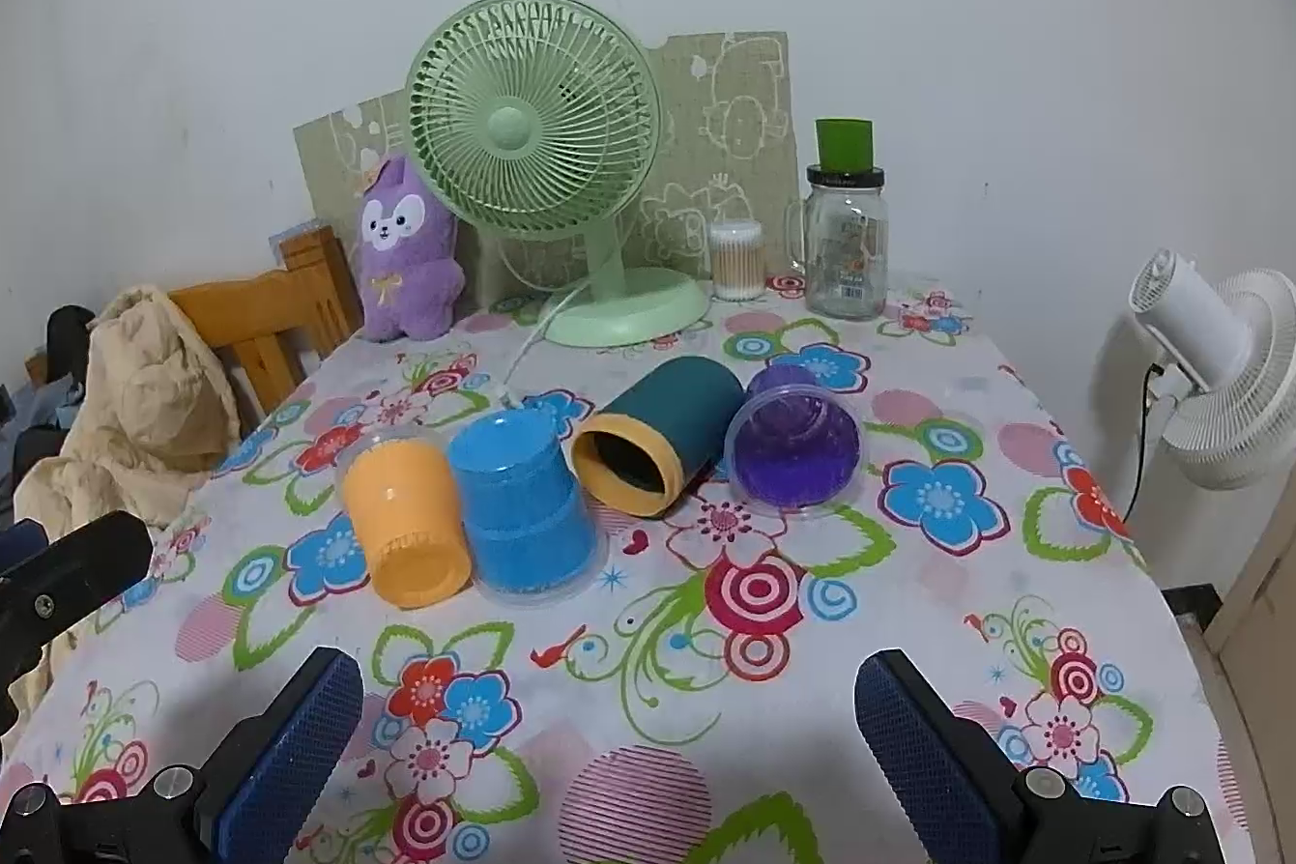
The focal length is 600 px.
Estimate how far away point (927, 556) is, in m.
0.28
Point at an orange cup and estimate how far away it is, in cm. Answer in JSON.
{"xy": [408, 524], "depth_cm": 28.6}
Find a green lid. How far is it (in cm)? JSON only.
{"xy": [846, 147], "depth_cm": 42.9}
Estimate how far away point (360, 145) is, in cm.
60.4
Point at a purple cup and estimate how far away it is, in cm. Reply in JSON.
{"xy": [795, 436], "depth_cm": 33.5}
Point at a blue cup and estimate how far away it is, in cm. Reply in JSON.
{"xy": [523, 508], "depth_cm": 27.8}
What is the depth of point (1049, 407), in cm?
65.3
